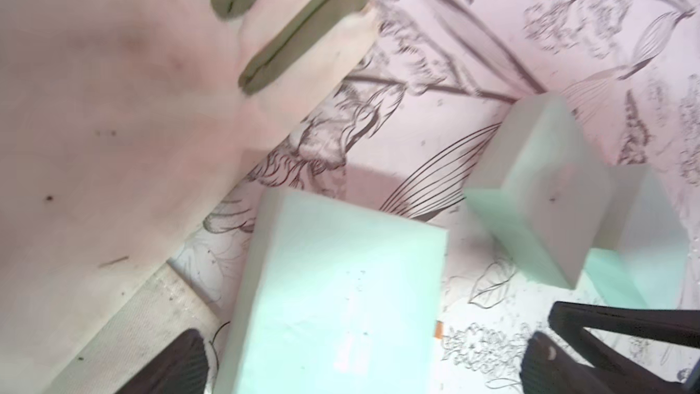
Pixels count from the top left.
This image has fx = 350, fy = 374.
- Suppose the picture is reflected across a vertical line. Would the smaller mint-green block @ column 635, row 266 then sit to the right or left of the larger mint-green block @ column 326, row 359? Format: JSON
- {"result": "left"}
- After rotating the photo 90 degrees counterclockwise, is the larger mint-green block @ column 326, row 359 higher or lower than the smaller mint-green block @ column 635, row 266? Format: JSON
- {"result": "lower"}
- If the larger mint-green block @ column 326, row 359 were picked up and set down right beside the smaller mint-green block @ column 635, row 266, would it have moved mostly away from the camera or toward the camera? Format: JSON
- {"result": "away from the camera"}
